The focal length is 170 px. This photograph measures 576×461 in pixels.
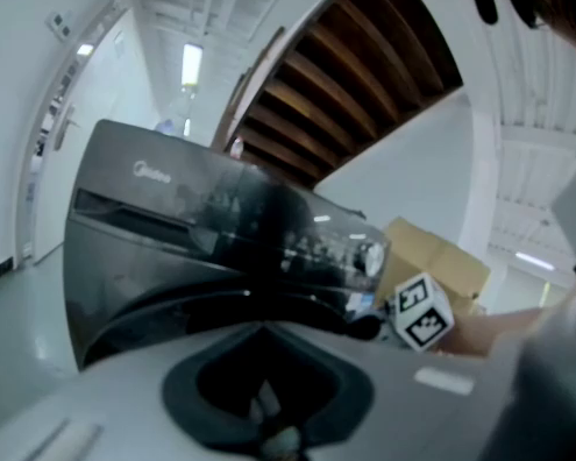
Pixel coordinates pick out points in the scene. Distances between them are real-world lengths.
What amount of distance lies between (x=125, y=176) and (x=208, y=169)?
10.0 cm

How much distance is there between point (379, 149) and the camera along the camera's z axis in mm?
1700

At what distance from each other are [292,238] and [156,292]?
194mm

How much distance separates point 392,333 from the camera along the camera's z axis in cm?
23.4

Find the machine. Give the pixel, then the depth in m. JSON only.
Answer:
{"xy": [212, 241], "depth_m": 0.195}

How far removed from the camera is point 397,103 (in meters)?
1.363

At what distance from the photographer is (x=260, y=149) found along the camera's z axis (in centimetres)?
175.7

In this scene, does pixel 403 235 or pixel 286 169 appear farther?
pixel 286 169

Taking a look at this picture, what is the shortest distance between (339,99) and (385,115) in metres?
0.522

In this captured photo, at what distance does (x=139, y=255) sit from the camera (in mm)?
159

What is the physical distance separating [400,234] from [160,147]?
1.019 meters

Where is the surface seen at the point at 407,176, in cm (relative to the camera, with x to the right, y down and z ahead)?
(110.7, -49.2, 145.9)

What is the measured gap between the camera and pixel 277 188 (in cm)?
22.3

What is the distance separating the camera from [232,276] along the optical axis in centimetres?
21.2

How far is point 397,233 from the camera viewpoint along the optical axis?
2.855 ft

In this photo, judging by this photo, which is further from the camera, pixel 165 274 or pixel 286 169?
pixel 286 169

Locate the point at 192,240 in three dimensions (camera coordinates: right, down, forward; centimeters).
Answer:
(-11.1, 1.1, 18.4)

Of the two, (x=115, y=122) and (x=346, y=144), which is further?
(x=346, y=144)
